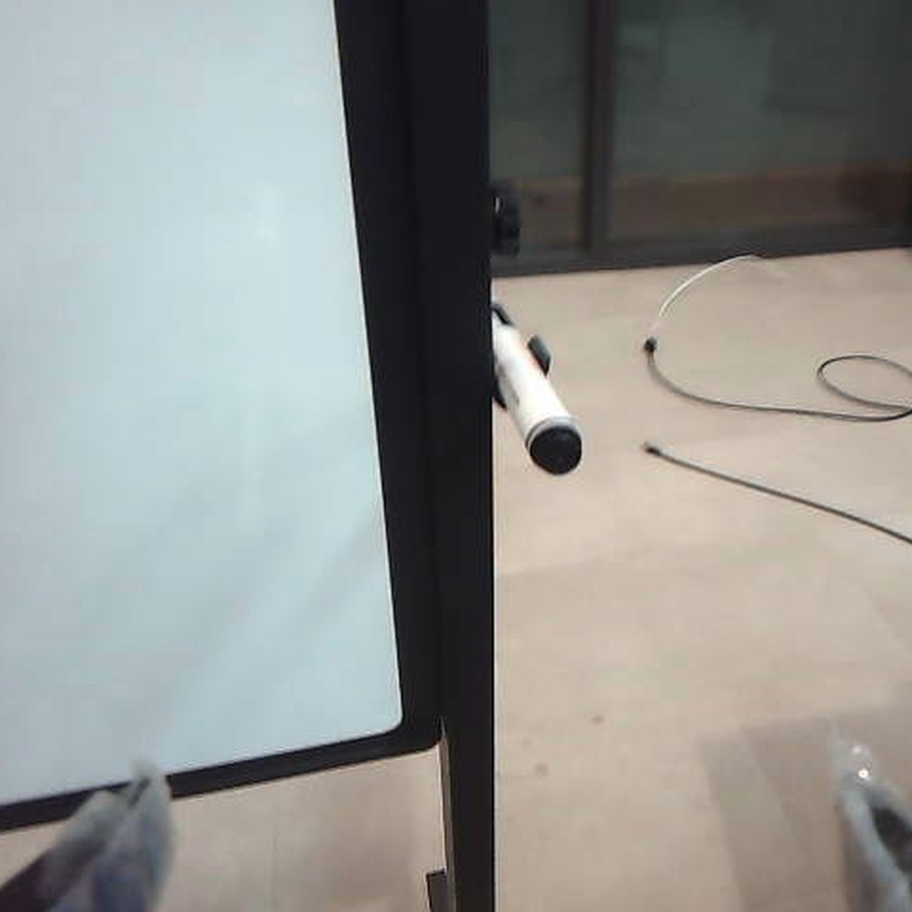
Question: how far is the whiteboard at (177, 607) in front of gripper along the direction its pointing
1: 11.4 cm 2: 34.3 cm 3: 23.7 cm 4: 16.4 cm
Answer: 4

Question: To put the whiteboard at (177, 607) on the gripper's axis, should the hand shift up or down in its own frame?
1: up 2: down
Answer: 2

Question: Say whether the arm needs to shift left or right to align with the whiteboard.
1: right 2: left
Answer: 2

